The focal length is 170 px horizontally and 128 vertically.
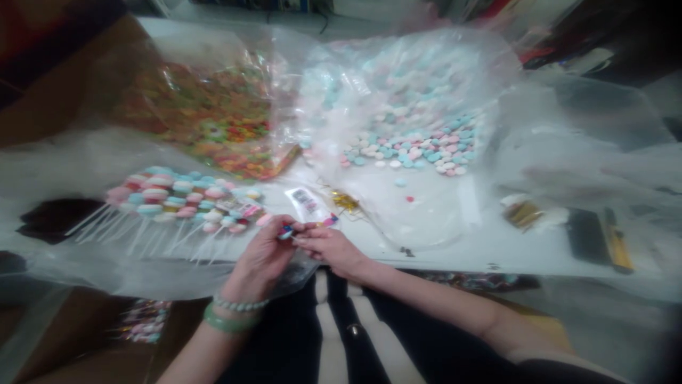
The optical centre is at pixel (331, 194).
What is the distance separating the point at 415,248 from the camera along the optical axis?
0.37 meters

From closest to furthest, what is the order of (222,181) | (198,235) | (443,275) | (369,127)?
(198,235), (222,181), (369,127), (443,275)

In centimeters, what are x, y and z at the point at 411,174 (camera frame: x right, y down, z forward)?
(21.4, -7.0, 45.4)

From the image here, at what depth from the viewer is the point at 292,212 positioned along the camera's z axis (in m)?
0.39

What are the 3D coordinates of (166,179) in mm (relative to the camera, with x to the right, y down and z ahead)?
(-278, -32, 285)

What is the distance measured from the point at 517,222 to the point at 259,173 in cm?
63.6

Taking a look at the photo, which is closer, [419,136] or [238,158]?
[238,158]

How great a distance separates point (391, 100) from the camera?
41.7 centimetres

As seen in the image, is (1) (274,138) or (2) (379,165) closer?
(1) (274,138)

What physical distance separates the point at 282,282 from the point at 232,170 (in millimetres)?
328

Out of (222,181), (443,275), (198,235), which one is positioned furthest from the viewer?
(443,275)

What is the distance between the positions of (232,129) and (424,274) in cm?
83.4

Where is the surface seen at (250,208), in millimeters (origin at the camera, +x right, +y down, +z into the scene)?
(-125, 30, 262)

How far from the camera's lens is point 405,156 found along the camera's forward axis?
46.7 cm

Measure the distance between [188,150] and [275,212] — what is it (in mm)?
294

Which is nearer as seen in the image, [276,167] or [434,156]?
[276,167]

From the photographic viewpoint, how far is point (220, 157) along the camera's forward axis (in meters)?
0.40

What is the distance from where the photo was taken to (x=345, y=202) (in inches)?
15.65

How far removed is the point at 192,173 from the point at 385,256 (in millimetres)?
497

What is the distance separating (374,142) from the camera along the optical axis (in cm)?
45.4

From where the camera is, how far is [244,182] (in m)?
0.41

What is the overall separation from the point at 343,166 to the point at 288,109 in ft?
0.76

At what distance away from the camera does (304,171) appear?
43.2cm
